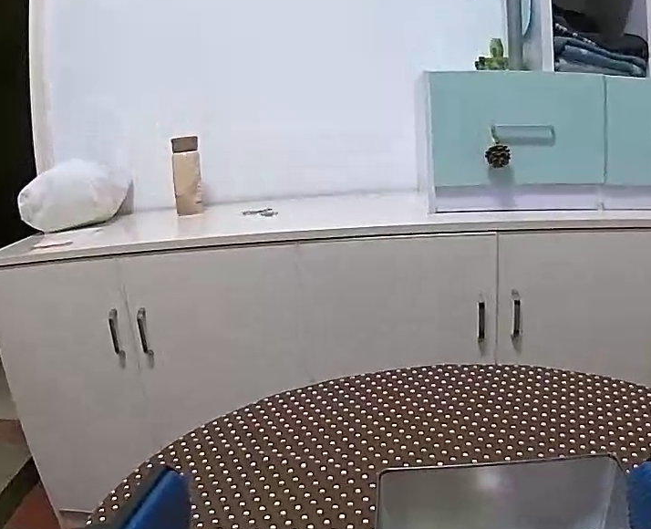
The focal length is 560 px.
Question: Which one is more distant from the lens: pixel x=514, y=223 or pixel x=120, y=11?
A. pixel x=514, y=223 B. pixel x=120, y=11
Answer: B

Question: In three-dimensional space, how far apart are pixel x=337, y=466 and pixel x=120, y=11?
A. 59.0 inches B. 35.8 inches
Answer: A

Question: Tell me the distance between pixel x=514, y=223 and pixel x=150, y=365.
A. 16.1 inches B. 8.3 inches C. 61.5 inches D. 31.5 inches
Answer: D

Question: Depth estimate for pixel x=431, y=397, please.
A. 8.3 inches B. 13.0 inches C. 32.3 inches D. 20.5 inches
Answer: D

